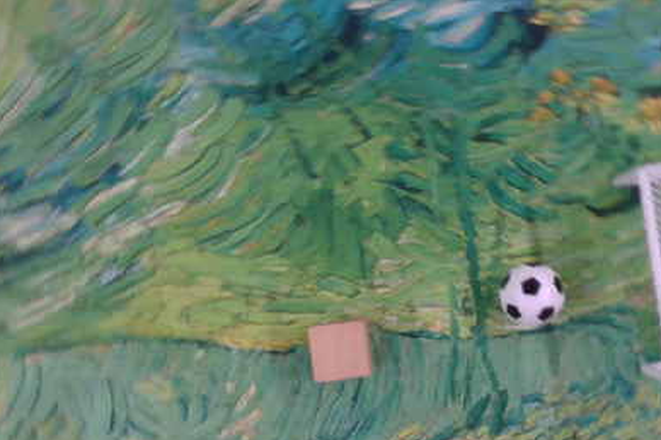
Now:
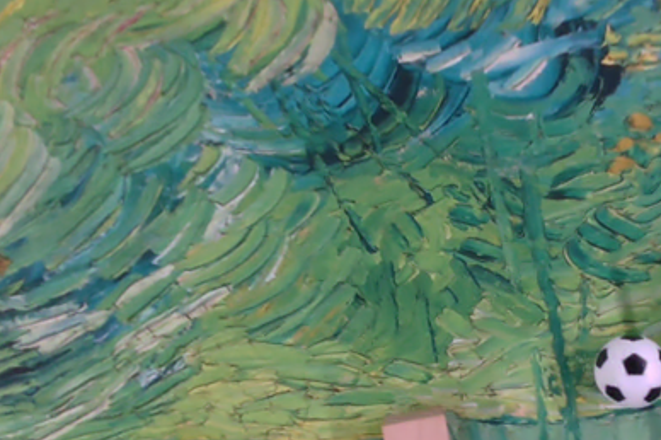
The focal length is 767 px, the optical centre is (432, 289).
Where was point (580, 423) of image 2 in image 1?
[487, 341]
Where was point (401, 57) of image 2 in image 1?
[351, 4]
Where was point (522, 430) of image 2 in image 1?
[436, 344]
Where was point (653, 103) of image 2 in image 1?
[574, 61]
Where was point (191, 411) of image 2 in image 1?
[144, 308]
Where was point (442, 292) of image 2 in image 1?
[372, 218]
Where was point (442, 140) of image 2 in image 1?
[383, 82]
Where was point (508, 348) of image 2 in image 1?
[428, 271]
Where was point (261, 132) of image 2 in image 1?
[221, 63]
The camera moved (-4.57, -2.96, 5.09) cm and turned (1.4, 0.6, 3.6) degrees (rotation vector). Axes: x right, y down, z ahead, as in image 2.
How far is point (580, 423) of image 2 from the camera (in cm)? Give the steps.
In image 1: (487, 341)
Lens distortion: small
With the camera's turn undone = (487, 341) rotated by (-1.4, -0.6, -3.6) degrees = (483, 356)
Parallax in x = 483 - 580 = -97 px
Pixels from centre = 483 - 432 = 51 px
Depth = (focal length · move right - pixels from centre · move ahead) / parallax = (767 · (-4.57) - 51 · 5.09) / (-97) = (-3505.19 - 259.59) / (-97) = -3764.78 / (-97) = 38.8 cm
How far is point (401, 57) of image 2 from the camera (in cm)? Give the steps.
In image 1: (351, 4)
Lens distortion: small
With the camera's turn undone = (351, 4) rotated by (-1.4, -0.6, -3.6) degrees = (327, 31)
Parallax in x = 327 - 401 = -74 px
Pixels from centre = 327 - 432 = -105 px
Depth = (focal length · move right - pixels from centre · move ahead) / parallax = (767 · (-4.57) - (-105) · 5.09) / (-74) = (-3505.19 - (-534.45)) / (-74) = -2970.74 / (-74) = 40.1 cm
